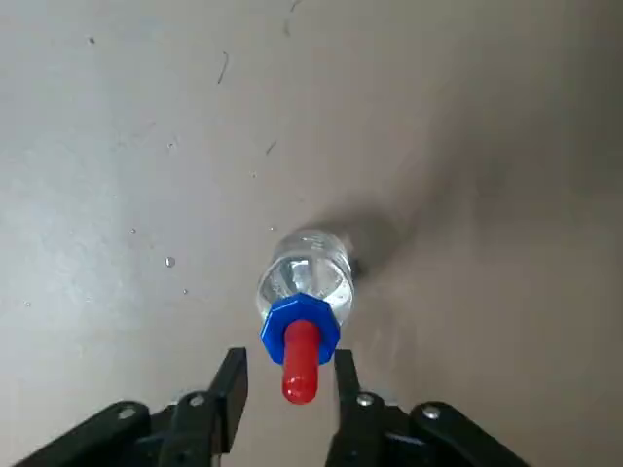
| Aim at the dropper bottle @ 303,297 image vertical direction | up |
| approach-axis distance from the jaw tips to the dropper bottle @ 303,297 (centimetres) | 2 |
